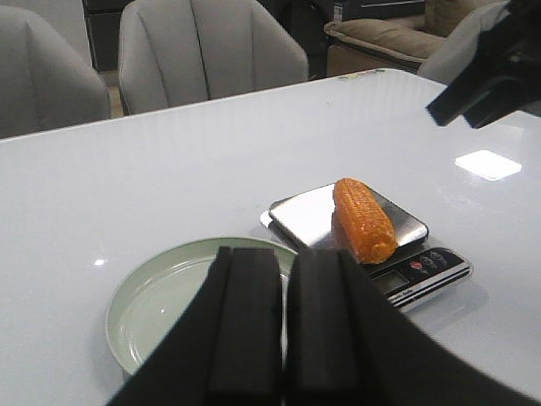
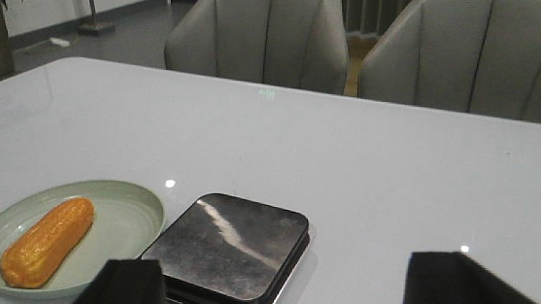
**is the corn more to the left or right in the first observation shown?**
right

